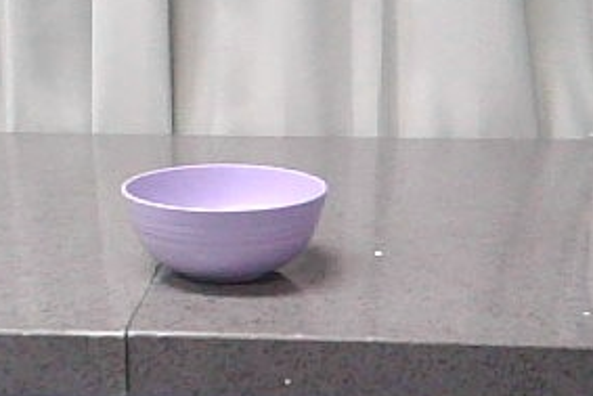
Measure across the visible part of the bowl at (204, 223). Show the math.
Physical size ≈ 11.4 cm
Opposite edges: (133, 223), (315, 223)
Apparent size = 315 - 133 = 182 px
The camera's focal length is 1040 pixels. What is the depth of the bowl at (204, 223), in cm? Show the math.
Distance from the camera = focal length · physical size / apparent size = 1040 · 11.4 / 182 = 65.1 cm
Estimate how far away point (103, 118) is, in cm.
120.1
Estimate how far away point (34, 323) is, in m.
0.60
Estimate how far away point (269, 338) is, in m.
0.58
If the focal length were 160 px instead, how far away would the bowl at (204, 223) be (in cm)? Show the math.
Distance from the camera = focal length · physical size / apparent size = 160 · 11.4 / 182 = 10.0 cm
